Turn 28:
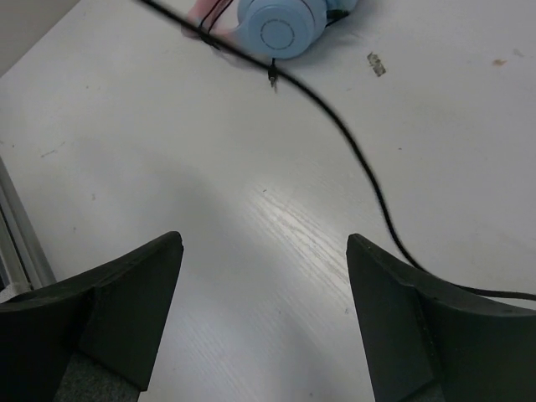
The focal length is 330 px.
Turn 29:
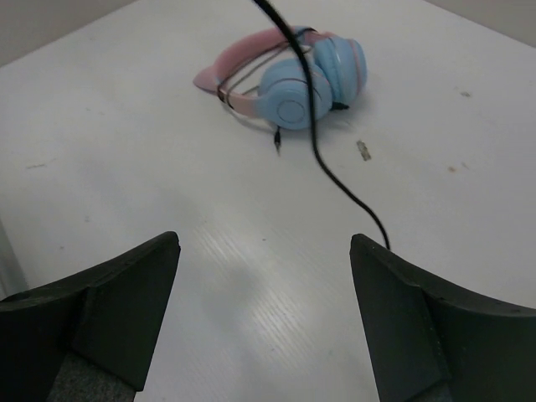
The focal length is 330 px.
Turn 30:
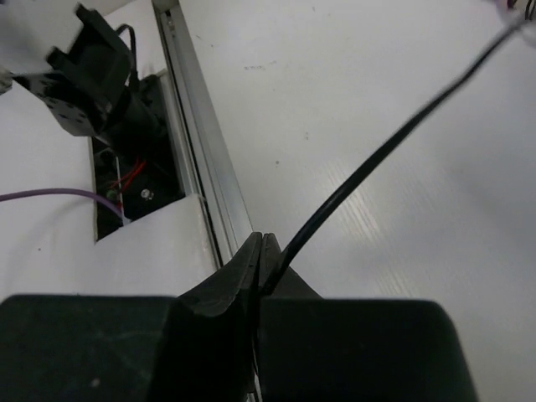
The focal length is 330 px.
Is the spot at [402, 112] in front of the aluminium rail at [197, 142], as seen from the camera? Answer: Yes
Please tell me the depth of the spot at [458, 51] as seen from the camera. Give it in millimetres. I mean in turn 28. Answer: 291
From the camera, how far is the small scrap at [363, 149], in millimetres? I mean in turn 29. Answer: 396
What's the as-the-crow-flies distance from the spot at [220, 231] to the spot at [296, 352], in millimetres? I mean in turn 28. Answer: 121
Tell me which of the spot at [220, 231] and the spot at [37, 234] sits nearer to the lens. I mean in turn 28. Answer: spot at [220, 231]
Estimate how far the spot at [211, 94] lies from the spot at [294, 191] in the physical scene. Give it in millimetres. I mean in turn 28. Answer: 164
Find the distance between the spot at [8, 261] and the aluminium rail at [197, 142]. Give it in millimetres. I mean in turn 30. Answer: 259
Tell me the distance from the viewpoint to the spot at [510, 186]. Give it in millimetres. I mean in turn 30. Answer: 255
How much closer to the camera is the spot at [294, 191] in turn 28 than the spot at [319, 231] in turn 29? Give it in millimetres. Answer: 55
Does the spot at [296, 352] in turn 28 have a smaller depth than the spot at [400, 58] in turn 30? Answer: Yes
